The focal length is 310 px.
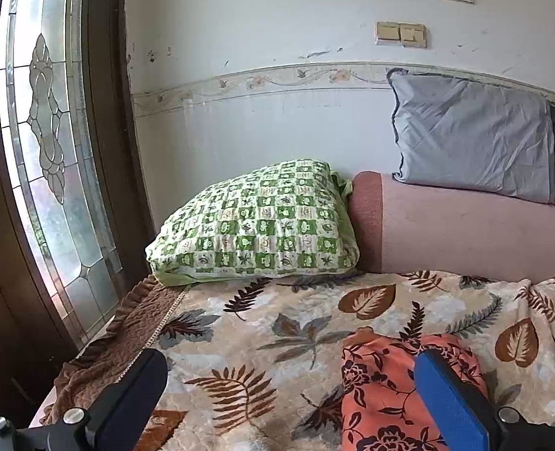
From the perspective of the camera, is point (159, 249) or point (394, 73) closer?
point (159, 249)

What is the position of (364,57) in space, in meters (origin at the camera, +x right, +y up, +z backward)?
(0.288, 0.589, -0.911)

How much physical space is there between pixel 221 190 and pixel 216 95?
0.479m

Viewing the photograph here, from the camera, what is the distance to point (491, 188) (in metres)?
0.776

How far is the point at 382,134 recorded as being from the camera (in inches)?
38.48

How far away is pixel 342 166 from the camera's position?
106.1 cm

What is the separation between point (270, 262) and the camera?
717 millimetres

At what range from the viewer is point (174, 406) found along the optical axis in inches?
16.31

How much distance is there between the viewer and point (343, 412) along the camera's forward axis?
14.28 inches

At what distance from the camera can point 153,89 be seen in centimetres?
115.5

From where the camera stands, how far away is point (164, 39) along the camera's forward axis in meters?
1.063

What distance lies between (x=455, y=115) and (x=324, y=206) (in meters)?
0.524

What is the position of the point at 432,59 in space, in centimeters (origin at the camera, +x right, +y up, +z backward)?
(51.5, 58.9, -84.1)

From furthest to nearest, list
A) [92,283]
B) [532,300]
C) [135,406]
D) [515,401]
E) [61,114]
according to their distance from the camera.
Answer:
[92,283], [61,114], [532,300], [515,401], [135,406]

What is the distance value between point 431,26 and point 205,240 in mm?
1026

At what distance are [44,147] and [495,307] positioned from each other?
53.74 inches

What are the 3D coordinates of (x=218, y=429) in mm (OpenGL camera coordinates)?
(-91, -297, -371)

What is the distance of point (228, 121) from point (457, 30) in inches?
36.57

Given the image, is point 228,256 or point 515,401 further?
point 228,256

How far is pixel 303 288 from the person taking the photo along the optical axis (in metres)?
0.717

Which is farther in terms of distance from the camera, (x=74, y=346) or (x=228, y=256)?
(x=74, y=346)

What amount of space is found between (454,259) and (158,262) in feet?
2.590

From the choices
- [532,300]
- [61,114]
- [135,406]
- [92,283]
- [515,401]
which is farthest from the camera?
[92,283]
